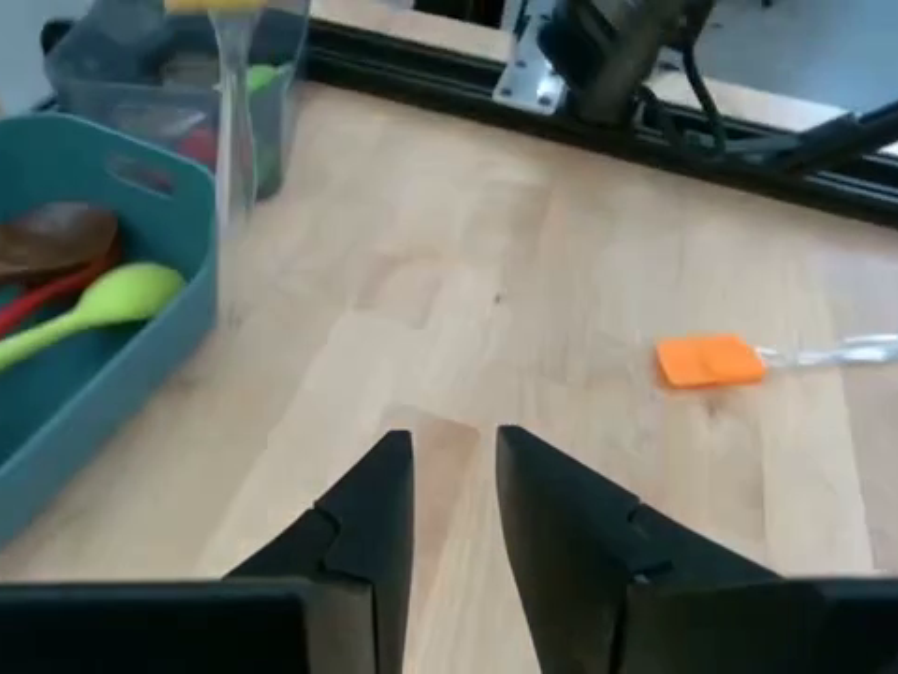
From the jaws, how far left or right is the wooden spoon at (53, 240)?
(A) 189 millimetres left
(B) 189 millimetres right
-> (A)
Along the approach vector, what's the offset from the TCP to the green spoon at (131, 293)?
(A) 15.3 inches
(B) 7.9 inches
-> (B)
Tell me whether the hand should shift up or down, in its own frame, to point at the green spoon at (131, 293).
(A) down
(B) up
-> (A)
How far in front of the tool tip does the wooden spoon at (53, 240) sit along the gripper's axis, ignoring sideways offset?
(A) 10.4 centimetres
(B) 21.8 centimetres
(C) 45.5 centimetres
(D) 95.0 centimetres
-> (B)
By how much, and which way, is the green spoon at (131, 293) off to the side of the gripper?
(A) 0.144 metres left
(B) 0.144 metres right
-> (A)
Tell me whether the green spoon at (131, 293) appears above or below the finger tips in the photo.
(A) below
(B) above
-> (B)
